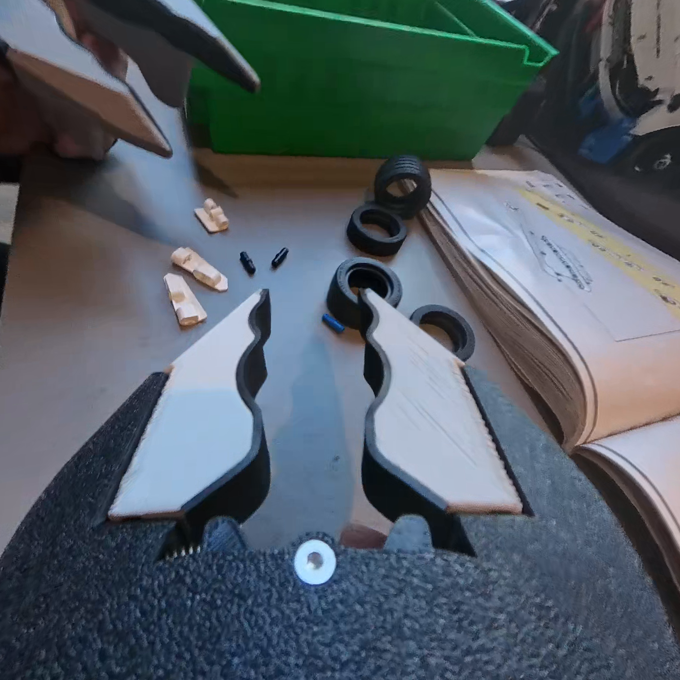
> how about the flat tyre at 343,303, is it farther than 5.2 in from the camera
Yes
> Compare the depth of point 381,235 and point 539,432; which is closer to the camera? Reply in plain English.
Point 539,432 is closer to the camera.
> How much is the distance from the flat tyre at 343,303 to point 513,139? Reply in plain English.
Approximately 13.8 in.
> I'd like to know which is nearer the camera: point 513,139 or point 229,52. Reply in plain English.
Point 229,52 is closest.
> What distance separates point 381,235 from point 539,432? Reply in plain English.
Roughly 8.8 in.
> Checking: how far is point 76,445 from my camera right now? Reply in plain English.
Roughly 5.9 in.
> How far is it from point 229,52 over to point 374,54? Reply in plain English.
About 5.2 in.
